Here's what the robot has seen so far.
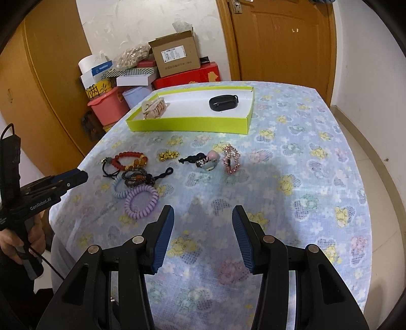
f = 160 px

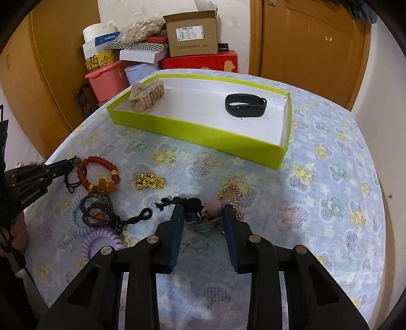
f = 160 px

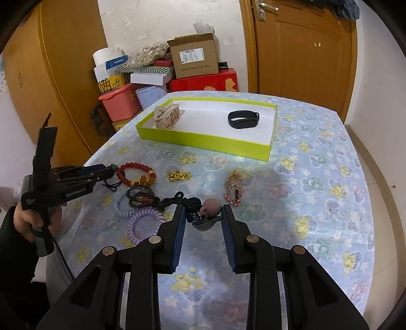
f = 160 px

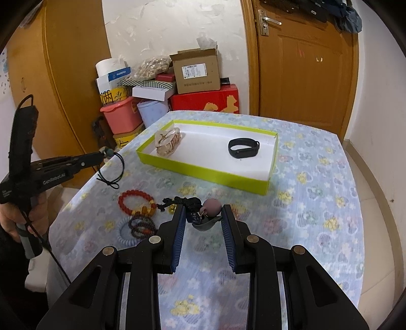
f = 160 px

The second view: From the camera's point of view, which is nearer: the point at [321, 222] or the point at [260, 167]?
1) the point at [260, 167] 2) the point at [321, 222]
2)
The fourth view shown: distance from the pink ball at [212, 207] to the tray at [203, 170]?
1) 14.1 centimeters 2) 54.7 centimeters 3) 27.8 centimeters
1)
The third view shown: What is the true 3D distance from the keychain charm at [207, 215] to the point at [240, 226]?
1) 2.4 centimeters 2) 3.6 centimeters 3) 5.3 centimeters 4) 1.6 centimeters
2)
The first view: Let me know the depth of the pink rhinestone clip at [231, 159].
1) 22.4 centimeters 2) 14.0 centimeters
1)
